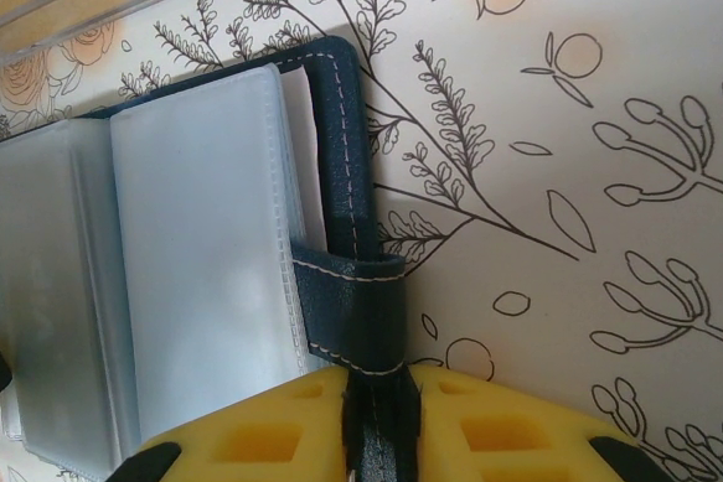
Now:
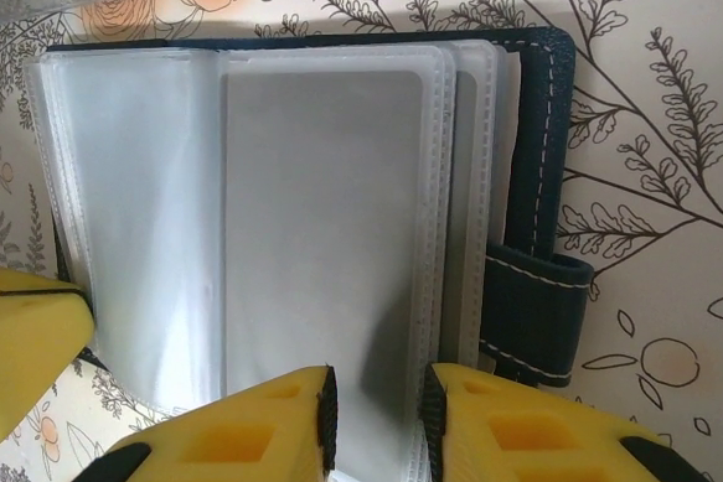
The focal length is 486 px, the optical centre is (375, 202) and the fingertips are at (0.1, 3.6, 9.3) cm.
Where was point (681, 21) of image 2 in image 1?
[437, 33]
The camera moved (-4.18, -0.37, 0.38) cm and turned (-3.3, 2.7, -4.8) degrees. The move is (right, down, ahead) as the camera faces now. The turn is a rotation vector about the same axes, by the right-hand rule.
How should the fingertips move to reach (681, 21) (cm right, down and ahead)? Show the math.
Same point in image 1: (437, 33)
Lens distortion: small
Corrected for the turn = (437, 33) rotated by (3.3, -2.7, 4.8) degrees = (430, 7)
Shift in x = 430 - 681 = -251 px
Pixels from centre = 430 - 375 = 55 px
Depth = (focal length * move right - pixels from centre * move ahead) / shift = (486 * (-4.18) - 55 * 0.38) / (-251) = (-2031.48 - 20.9) / (-251) = -2052.38 / (-251) = 8.2 cm
Right of the camera = (x - centre x) * depth / focal length = (681 - 375) * 8.2 / 486 = 5.2 cm
Down from the camera = (y - centre y) * depth / focal length = (21 - 202) * 8.2 / 486 = -3.1 cm
Offset = (right, down, depth) - fingertips = (5.2, -3.1, 8.2) - (0.1, 3.6, 9.3) = (5.1, -6.7, -1.1) cm
Between the fingers? no
